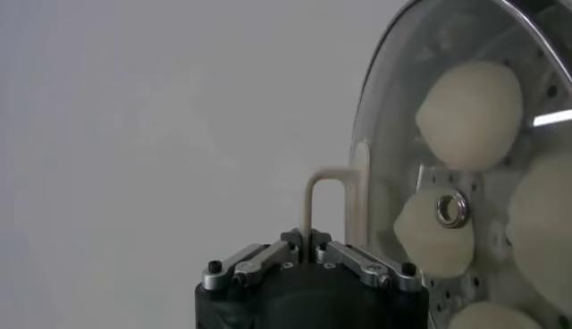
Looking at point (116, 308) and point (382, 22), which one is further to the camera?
point (382, 22)

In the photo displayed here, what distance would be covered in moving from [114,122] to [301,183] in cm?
33.1

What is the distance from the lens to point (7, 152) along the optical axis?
1.622 ft

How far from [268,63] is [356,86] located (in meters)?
0.15

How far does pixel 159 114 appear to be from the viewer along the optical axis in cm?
49.5

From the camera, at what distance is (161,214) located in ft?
1.58

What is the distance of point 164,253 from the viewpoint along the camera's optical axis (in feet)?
1.56

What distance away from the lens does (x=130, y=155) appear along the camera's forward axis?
490 mm

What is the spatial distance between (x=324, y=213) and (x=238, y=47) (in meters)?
0.32

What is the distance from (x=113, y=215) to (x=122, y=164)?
0.284 ft

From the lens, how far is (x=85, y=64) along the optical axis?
502 mm

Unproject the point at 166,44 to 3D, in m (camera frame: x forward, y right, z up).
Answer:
(0.504, -0.205, 0.215)

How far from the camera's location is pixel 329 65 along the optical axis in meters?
0.51

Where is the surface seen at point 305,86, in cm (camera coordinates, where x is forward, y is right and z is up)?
(50.2, 3.3, 14.1)

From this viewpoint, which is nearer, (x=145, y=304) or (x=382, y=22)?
(x=145, y=304)

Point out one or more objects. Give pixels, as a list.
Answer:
- glass lid (384, 81)

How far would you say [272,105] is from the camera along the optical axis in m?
0.50
